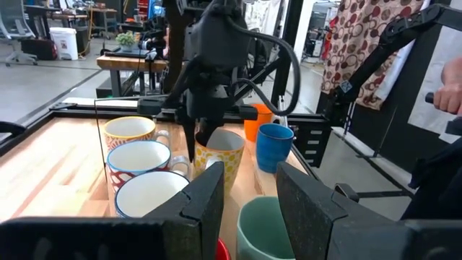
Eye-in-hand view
Along where the gripper points, the separation between its tips and the blue mug seen at x=275, y=143 is 40.1 cm.
Measured along the approach axis, the fingertips are short of the teal-green mug seen at x=263, y=242 by 14.7 cm.
To grasp the blue mug seen at x=275, y=143, the jaws have to slide right.
Projected onto the approach axis, the distance from the fingertips to the yellow-rimmed mug seen at x=229, y=154 comes to 23.5 cm.
The arm's lateral step to align the jaws with the teal-green mug seen at x=263, y=242 is 3.1 cm to the right.
Measured sideways from the fingers, the position of the yellow-rimmed mug seen at x=229, y=154 is 1.5 cm to the left.
The up/down move of the end effector in its own frame that lines it up with the teal-green mug seen at x=263, y=242 is 19.0 cm down.
